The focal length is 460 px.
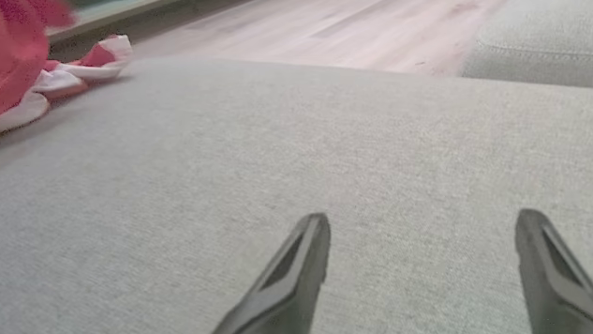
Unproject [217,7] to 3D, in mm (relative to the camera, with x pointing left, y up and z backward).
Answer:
(396, 838, -2659)

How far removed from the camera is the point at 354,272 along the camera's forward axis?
7.09 inches

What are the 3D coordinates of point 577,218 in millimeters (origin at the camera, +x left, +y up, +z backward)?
(-115, -21, -171)

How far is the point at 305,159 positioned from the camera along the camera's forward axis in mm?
268

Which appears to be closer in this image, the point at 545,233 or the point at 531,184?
the point at 545,233

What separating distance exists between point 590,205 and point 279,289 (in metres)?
0.154

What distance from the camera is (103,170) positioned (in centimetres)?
31.8

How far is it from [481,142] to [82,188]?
0.231 meters

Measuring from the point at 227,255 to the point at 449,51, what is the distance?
1.452 meters

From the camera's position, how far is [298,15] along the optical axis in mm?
2246

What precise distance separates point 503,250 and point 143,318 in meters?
0.142

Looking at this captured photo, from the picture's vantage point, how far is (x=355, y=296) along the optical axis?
17.0cm

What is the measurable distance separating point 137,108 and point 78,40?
7.212 ft

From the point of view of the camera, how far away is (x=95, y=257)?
9.37 inches

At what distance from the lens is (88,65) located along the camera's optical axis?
51.7cm

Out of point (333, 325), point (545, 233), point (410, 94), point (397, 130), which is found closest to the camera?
point (545, 233)

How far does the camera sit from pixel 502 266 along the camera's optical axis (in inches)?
6.30

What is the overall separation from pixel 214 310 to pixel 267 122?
166 millimetres

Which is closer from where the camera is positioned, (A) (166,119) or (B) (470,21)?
(A) (166,119)

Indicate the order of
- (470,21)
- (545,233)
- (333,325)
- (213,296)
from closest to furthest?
(545,233), (333,325), (213,296), (470,21)

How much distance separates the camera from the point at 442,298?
157 millimetres

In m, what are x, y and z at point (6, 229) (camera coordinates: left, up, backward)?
(0.151, -0.034, -0.286)

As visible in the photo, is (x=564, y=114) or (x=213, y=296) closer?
(x=213, y=296)
